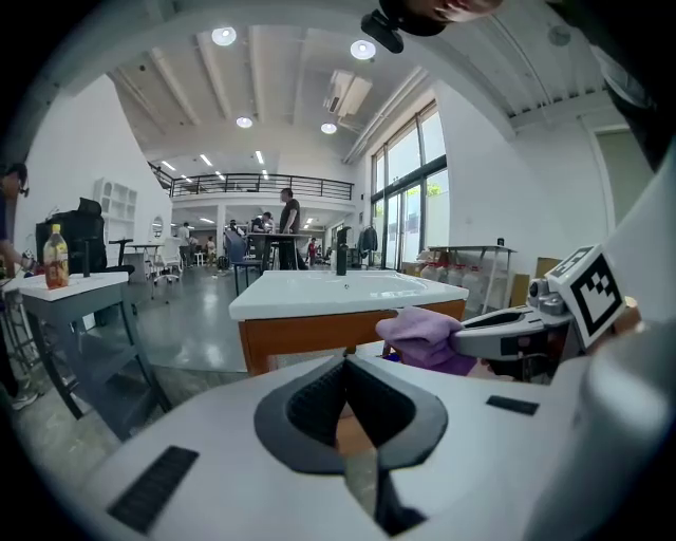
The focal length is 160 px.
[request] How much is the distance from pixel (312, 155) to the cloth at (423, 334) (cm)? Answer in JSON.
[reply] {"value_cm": 747.3}
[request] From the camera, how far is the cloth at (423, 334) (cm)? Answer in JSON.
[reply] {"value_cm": 16.6}
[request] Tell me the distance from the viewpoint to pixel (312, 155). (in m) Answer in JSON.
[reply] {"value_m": 5.632}
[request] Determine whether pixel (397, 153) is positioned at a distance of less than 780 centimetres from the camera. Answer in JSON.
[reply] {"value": true}
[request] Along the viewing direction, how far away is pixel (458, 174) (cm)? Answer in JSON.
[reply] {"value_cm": 205.1}
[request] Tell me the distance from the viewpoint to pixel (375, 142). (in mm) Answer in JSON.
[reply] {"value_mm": 4330}
